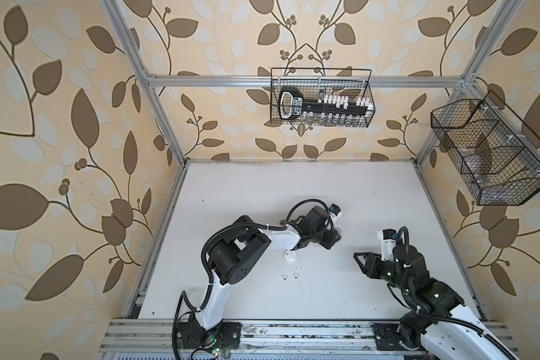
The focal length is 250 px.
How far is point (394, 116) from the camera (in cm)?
106.8
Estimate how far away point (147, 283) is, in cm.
88.0
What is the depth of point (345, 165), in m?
1.22
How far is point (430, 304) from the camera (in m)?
0.55
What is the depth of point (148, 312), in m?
0.81
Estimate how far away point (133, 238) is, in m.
0.88
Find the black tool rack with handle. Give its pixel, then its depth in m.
(292, 104), 0.847 m
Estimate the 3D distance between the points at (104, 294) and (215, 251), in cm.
49.0
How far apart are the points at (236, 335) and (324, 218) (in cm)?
44.0
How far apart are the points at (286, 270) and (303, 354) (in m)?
0.26
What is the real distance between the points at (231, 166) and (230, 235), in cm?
70.9
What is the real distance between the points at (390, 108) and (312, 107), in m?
0.39
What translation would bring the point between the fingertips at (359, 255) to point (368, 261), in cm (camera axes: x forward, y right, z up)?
-8.7, -0.2, 0.8
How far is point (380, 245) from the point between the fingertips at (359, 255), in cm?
10.3
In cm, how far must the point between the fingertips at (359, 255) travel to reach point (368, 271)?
10.8
